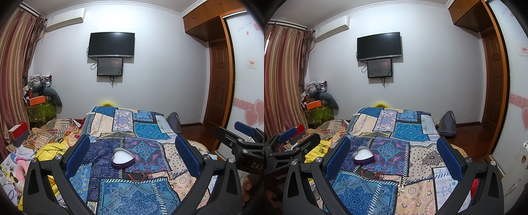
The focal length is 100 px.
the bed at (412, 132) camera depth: 0.777 metres.
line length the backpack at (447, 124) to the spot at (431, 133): 0.936 metres.
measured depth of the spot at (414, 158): 0.427 metres.
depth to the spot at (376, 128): 0.835 metres.
